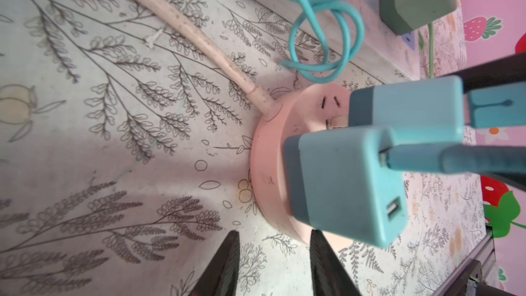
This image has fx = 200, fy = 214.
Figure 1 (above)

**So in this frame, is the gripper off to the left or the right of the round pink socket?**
left

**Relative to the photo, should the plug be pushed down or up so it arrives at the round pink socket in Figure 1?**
up

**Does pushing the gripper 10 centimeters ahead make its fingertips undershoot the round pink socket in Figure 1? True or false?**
False.

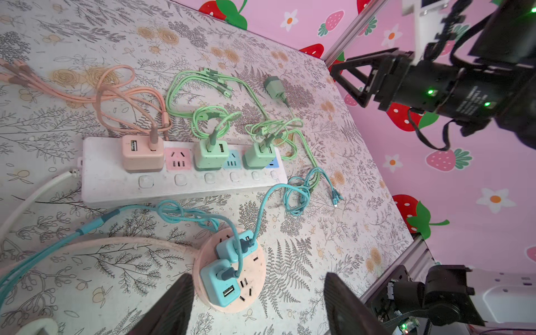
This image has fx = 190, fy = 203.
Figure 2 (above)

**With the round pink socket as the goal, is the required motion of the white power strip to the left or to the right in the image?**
right

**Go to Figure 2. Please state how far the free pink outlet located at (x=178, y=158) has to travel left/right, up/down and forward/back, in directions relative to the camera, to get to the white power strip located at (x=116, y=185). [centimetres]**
5.1 to the left, 3.4 down, 5.1 back

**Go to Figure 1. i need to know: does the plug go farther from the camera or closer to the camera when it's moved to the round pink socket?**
farther

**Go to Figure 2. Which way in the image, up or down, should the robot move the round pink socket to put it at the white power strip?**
up

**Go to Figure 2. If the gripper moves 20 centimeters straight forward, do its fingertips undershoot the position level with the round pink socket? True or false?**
False.

